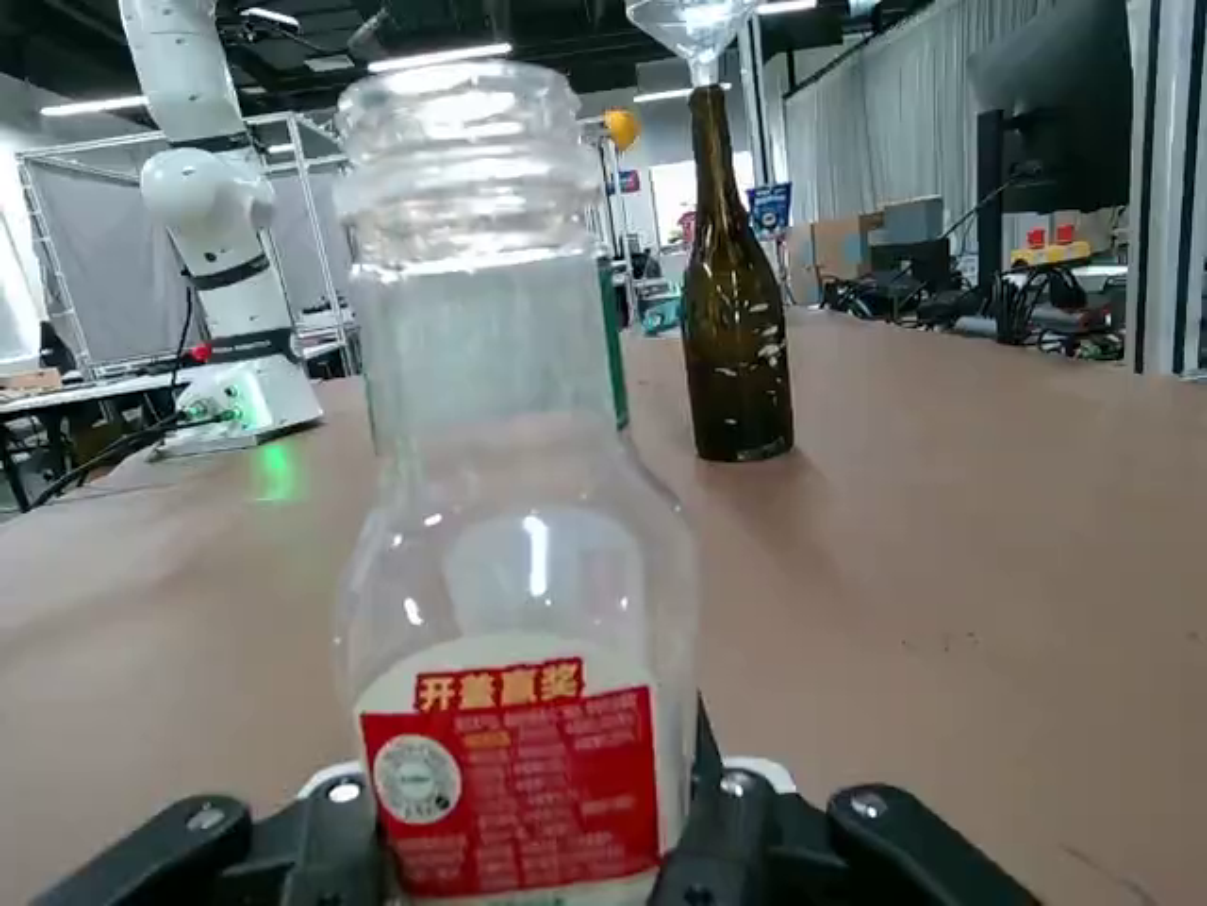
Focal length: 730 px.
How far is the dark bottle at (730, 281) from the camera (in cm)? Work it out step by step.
True size ≈ 29.4 cm
Opposite edges: (715, 85), (744, 461)
Apparent size = √((744 − 715)² + (461 − 85)²) = 377 px
Distance from the camera = focal length × true size / apparent size = 730 × 29.4 / 377 = 56.9 cm
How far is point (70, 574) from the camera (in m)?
0.59
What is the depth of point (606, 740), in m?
0.10
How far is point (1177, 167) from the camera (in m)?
0.58
